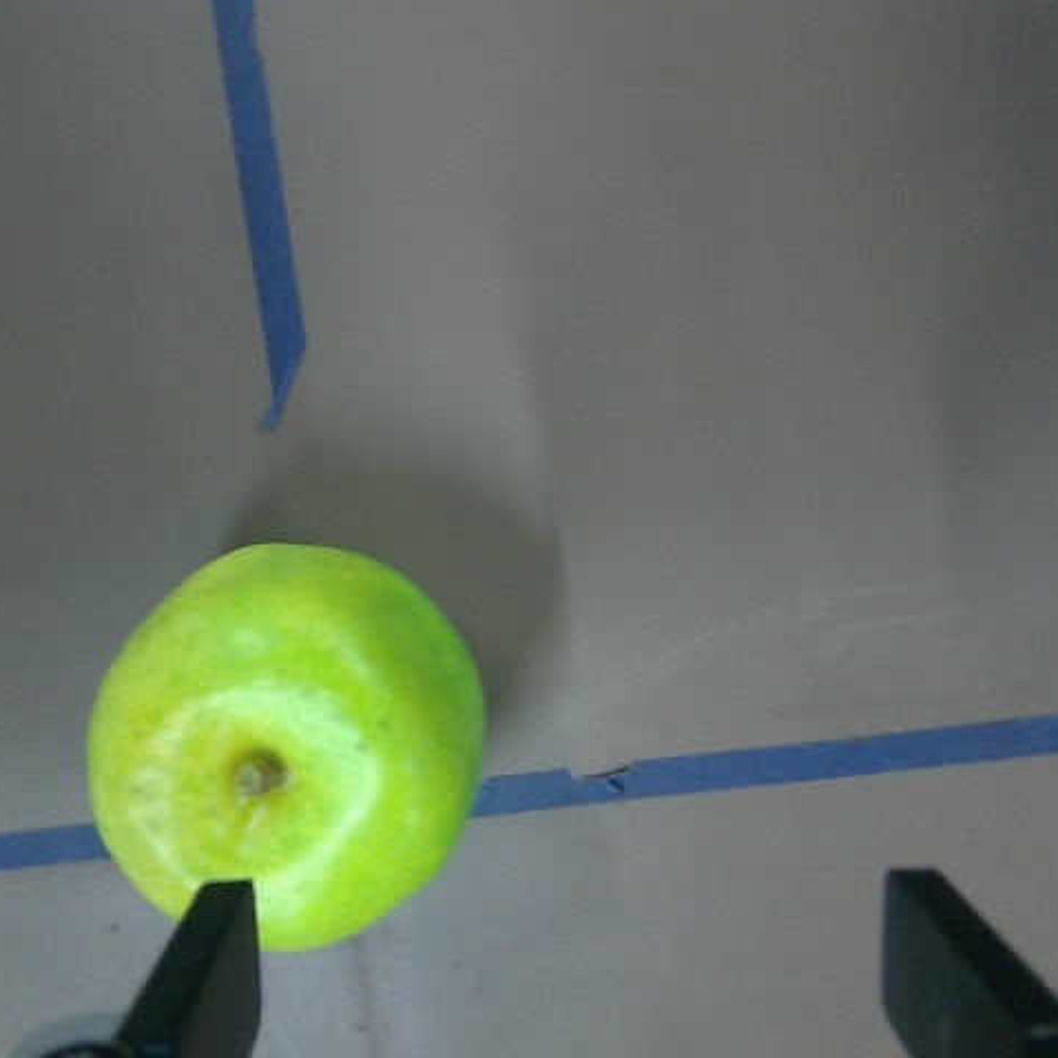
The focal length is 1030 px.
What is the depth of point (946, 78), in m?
0.23
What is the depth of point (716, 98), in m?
0.23
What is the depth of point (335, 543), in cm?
25.2
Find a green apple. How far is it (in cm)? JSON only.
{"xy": [288, 720], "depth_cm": 20.0}
